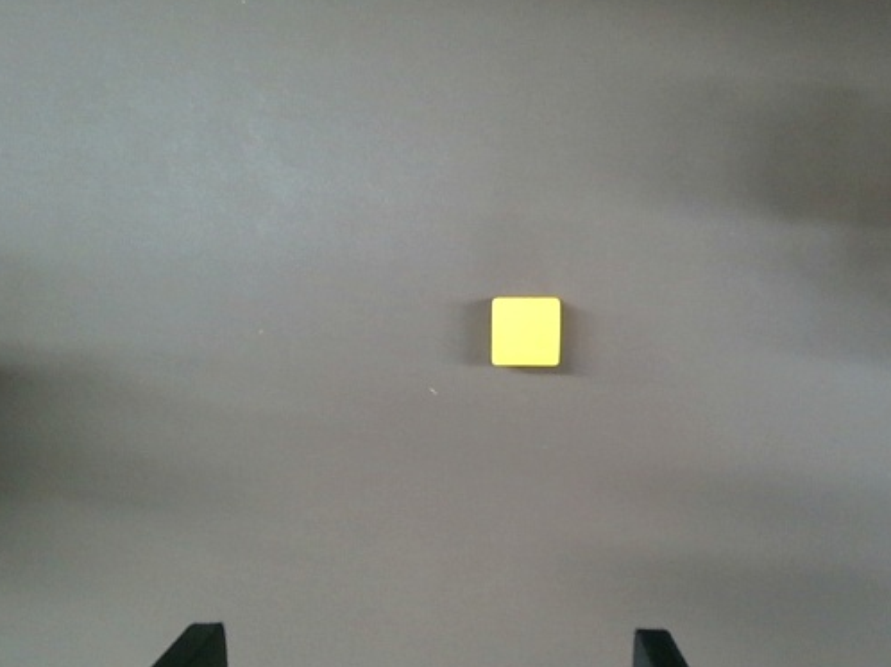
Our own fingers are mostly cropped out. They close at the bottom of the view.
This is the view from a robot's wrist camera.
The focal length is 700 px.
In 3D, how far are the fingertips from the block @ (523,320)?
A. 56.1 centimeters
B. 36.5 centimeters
B. 36.5 centimeters
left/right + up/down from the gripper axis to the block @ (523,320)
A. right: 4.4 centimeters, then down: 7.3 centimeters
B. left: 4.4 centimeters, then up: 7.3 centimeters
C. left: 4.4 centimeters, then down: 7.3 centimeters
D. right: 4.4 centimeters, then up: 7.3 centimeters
D. right: 4.4 centimeters, then up: 7.3 centimeters
